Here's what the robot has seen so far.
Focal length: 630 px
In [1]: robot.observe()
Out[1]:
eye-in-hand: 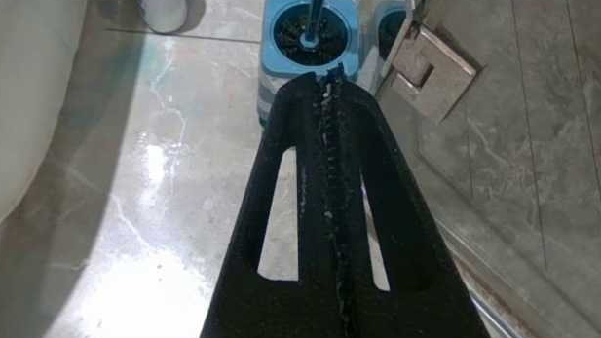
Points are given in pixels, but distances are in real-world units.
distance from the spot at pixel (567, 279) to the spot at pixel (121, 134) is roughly 0.539 m
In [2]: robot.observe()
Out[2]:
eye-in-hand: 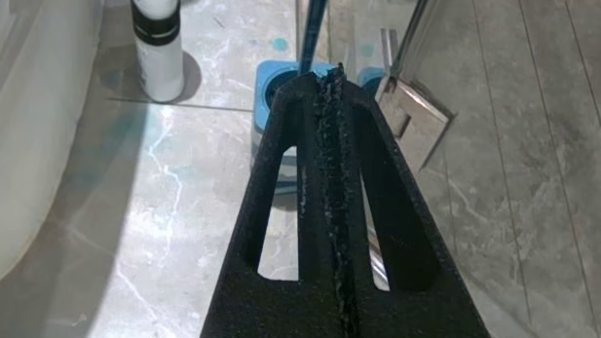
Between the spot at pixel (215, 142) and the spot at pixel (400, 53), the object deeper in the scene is the spot at pixel (215, 142).
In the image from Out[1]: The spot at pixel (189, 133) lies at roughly 0.782 m from the camera.
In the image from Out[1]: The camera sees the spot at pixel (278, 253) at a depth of 0.693 m.
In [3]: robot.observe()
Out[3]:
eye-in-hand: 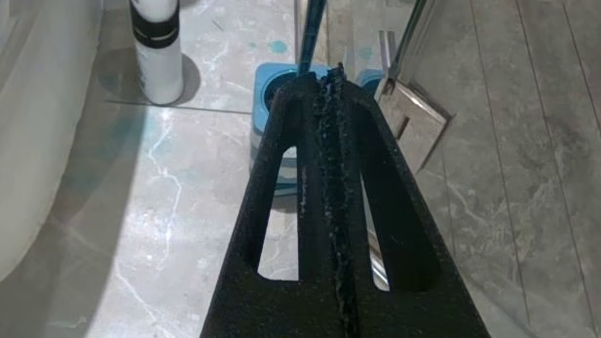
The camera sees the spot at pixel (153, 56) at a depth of 0.794 m.
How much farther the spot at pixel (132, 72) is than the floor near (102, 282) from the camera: 0.152 m.
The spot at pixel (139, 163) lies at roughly 0.842 m from the camera.
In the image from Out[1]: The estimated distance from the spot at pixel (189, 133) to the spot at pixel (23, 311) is 0.279 m.
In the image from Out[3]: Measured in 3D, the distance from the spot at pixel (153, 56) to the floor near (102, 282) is 0.291 m.
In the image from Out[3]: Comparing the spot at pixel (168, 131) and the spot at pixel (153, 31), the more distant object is the spot at pixel (168, 131).
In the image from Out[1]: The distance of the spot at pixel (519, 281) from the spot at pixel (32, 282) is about 0.536 m.
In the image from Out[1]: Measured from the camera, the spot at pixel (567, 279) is 0.701 m away.
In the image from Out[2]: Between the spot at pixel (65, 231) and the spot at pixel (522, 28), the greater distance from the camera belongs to the spot at pixel (65, 231).
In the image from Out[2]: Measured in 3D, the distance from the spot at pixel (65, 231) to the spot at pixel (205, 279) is 0.187 m.
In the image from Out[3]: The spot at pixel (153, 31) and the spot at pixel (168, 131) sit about 0.165 m from each other.
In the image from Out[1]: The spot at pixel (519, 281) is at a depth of 0.697 m.
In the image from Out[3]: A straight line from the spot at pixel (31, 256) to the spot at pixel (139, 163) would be 0.182 m long.
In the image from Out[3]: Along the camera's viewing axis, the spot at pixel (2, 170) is 0.666 m out.
